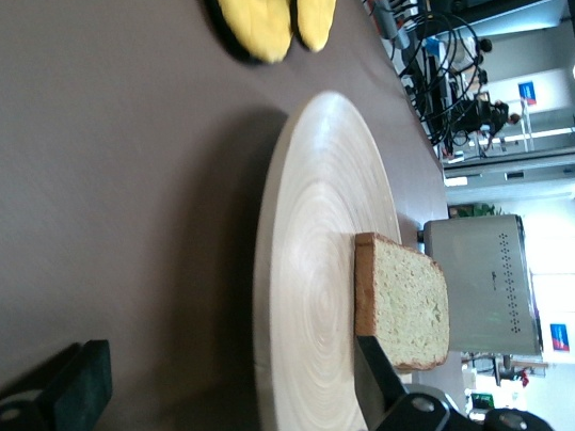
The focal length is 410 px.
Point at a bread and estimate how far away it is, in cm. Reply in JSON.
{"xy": [401, 297], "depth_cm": 37.0}
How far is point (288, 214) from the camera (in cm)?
24.5
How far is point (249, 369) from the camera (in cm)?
23.1
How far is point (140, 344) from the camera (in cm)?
16.7
